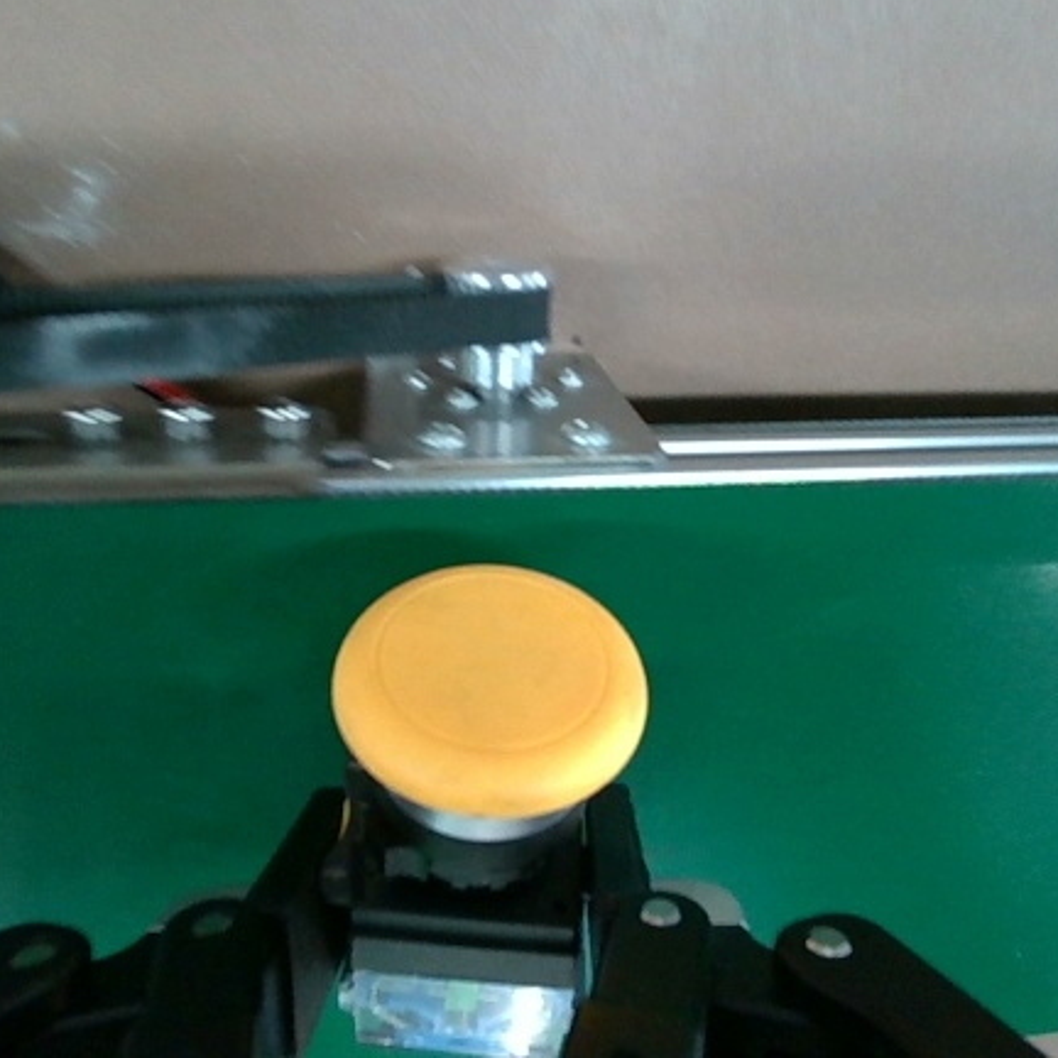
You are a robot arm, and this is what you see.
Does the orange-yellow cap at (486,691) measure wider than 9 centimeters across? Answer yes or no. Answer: No
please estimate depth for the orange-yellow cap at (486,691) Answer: About 12.1 centimeters
